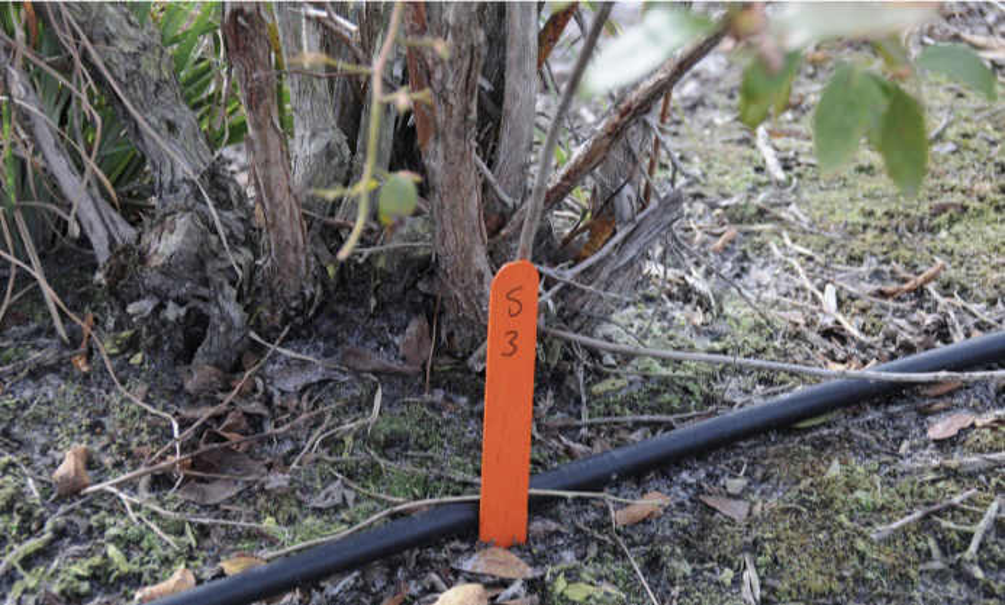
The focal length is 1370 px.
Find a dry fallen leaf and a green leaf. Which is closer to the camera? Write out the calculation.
Dry fallen leaf: at (495, 565), depth ~ 63.9 cm
Green leaf: at (643, 48), depth ~ 39.9 cm
Comparison: 39.9 < 63.9
Answer: green leaf
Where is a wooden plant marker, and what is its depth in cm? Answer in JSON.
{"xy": [508, 405], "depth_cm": 61.5}
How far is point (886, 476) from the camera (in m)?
0.692
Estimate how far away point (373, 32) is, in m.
0.677
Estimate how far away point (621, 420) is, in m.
0.726
